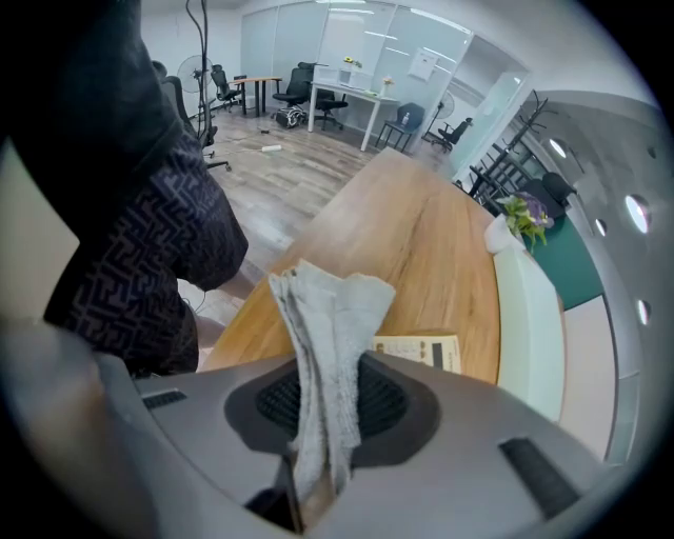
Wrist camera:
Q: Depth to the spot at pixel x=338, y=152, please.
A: Roughly 173.1 cm.
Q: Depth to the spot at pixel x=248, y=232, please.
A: Roughly 104.1 cm.
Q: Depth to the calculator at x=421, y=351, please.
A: Roughly 15.1 cm.
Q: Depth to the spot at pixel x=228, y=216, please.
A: Roughly 25.8 cm.
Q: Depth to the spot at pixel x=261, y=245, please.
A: Roughly 101.7 cm.
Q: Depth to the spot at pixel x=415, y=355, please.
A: Roughly 14.9 cm.
